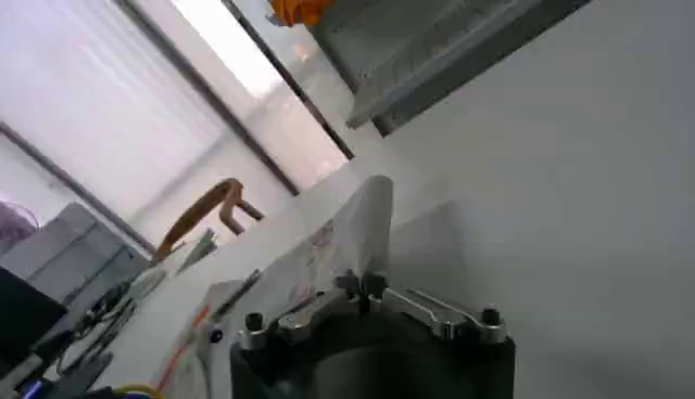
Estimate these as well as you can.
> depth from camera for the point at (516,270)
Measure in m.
0.212 m
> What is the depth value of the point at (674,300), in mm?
148 mm
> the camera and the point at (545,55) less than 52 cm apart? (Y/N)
Y
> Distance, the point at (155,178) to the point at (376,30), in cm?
161.1 cm
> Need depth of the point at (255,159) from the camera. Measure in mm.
1980 mm
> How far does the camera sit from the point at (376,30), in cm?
129.4 cm
